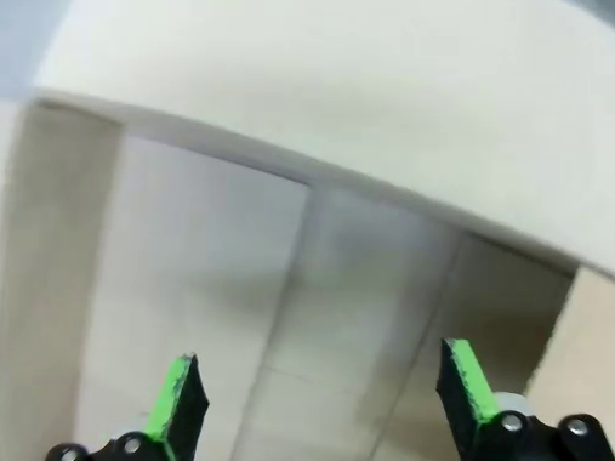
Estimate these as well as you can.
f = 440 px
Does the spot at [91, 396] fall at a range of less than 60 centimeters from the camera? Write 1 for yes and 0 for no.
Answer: 1
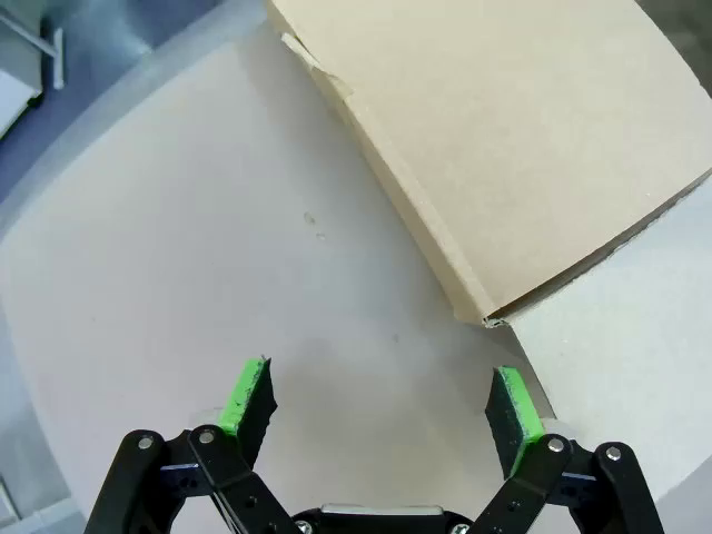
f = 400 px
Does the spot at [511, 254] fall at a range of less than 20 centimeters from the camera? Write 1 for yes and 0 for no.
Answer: 1
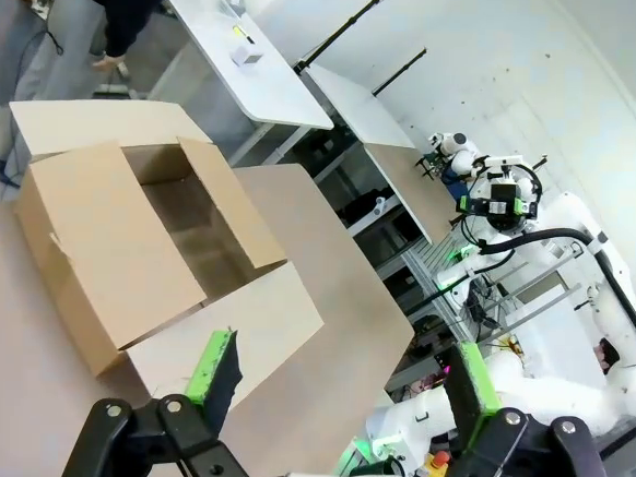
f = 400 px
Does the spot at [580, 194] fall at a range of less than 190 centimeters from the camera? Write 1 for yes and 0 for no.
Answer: 0
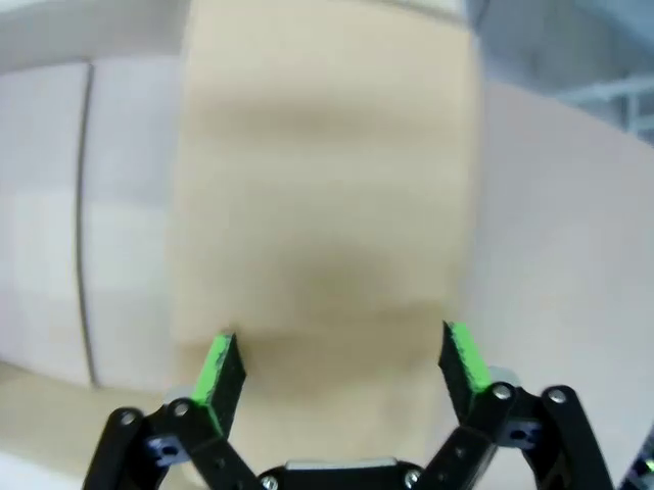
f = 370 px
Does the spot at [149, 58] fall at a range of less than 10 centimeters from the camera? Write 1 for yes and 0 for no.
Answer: 0
